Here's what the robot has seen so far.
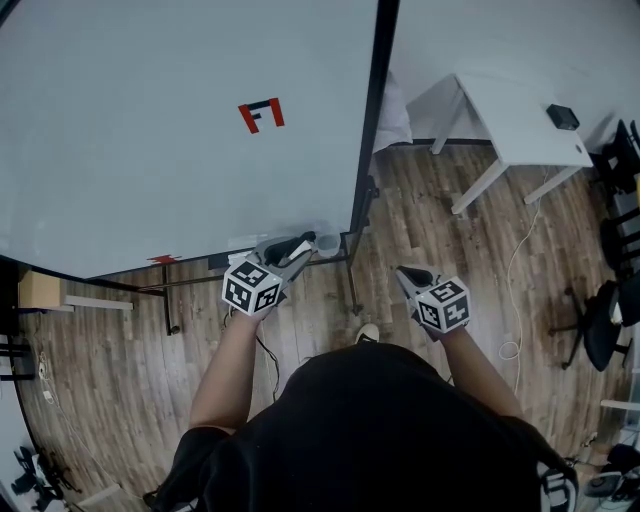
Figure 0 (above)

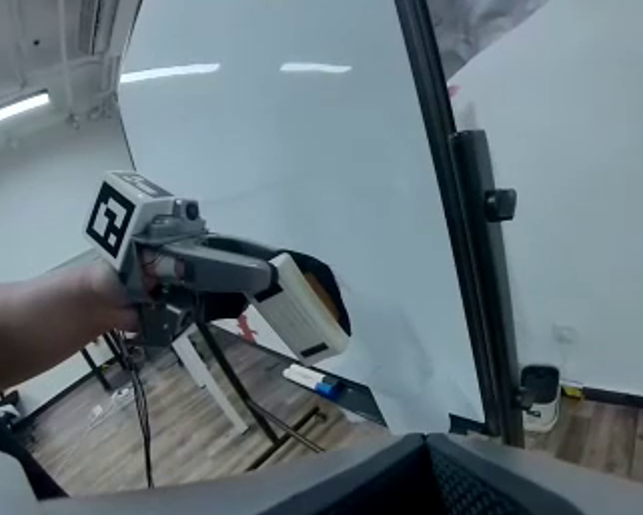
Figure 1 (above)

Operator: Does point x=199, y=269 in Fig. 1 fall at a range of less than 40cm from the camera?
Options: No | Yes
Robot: Yes
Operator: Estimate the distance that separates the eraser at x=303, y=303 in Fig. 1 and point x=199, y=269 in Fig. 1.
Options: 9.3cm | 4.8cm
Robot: 9.3cm
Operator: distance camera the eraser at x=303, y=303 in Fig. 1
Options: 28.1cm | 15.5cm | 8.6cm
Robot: 28.1cm
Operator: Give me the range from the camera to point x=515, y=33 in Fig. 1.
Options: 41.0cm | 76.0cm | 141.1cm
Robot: 76.0cm
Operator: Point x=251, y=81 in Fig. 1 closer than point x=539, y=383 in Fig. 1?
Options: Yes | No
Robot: Yes
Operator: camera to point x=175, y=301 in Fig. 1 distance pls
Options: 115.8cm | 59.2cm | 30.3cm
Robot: 30.3cm
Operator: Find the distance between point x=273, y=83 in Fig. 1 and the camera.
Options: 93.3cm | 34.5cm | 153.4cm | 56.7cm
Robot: 34.5cm
